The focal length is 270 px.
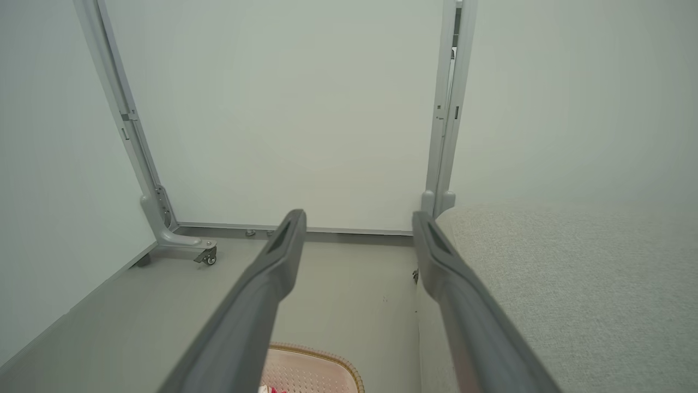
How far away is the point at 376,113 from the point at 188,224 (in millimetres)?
842

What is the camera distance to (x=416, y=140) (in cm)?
81.5

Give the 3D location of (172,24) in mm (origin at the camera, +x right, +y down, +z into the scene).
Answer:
(-507, -498, 745)

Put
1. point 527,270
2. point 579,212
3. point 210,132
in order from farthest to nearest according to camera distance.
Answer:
point 210,132 > point 579,212 > point 527,270

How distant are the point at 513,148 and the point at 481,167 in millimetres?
102

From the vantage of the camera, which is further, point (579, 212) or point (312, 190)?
point (312, 190)

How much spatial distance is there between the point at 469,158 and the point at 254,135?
2.243 ft

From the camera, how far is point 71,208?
0.652 m

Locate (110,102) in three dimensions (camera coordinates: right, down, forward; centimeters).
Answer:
(-68.3, -27.0, 74.1)

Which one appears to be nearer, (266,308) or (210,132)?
(266,308)

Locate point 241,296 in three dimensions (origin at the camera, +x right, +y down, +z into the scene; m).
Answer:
(-0.029, 0.027, 0.071)

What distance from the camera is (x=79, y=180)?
669 mm

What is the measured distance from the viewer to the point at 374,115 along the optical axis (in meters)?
0.797

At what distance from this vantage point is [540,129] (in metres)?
0.755

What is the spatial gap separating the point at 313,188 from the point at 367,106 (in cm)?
32.9

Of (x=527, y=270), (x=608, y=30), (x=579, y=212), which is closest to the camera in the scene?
(x=527, y=270)

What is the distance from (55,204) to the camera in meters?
0.615

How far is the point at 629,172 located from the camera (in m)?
0.772

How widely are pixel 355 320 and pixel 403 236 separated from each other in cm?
42.3

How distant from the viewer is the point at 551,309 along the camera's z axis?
0.974ft

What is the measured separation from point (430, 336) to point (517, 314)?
0.145 metres

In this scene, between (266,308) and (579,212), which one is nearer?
(266,308)

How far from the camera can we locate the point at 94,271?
28.01 inches
